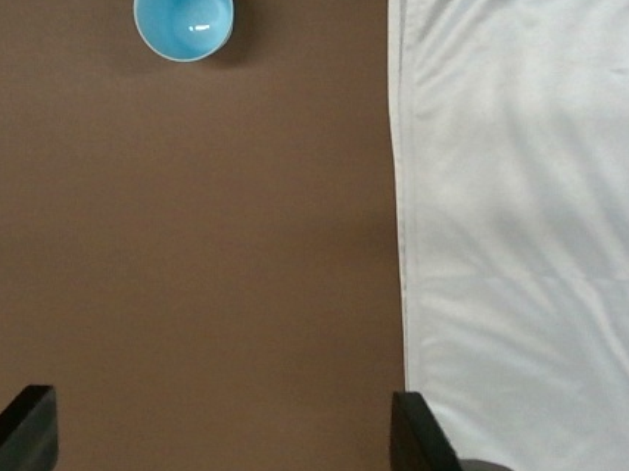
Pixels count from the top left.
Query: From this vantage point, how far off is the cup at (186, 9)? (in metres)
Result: The depth is 0.48 metres.
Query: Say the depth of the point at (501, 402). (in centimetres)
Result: Somewhere near 59 centimetres.
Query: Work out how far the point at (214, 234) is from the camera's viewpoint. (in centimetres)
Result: It's roughly 54 centimetres from the lens.
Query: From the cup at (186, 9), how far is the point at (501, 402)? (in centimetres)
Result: 48 centimetres or so.
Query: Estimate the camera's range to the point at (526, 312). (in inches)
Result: I'd estimate 22 inches.
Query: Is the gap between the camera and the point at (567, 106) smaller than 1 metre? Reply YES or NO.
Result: YES
